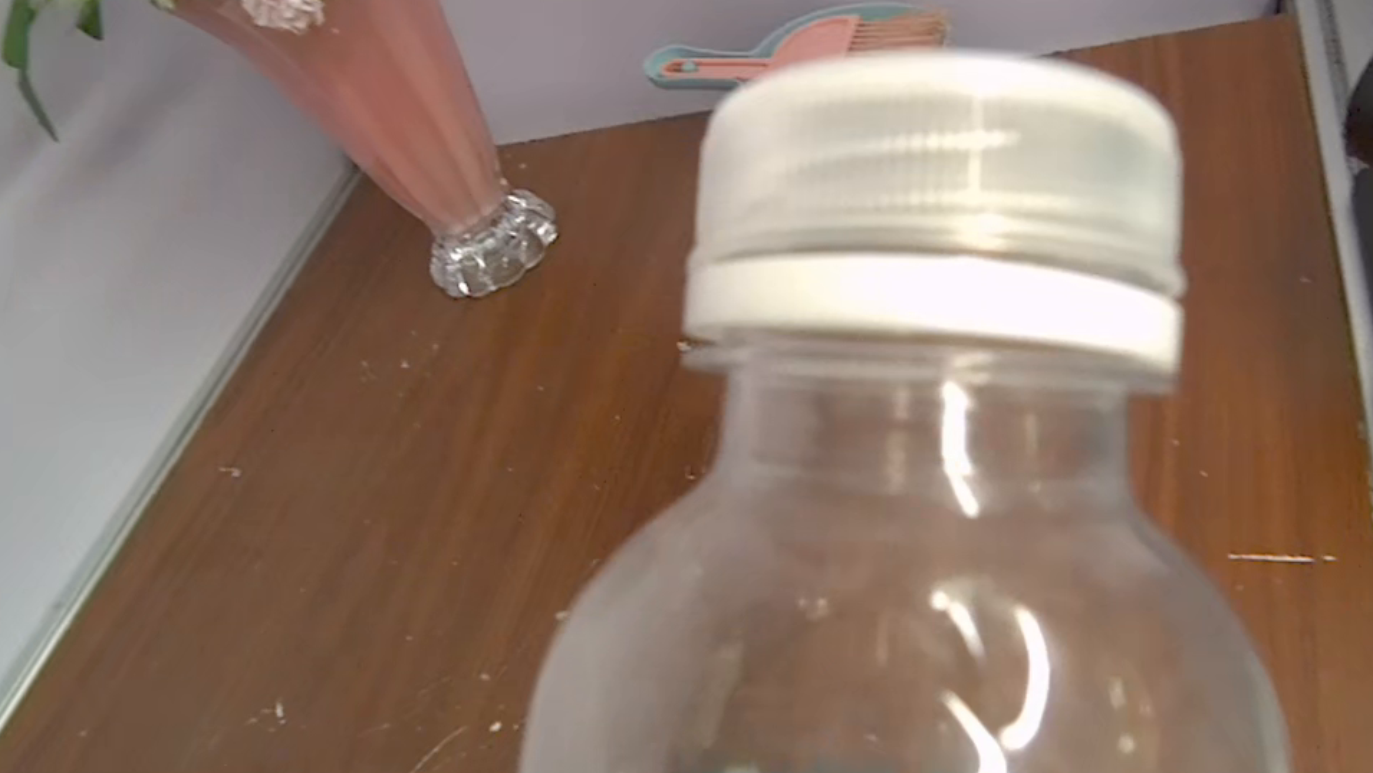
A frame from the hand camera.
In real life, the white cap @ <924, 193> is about 3.4 cm long.
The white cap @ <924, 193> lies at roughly 6.1 cm from the camera.
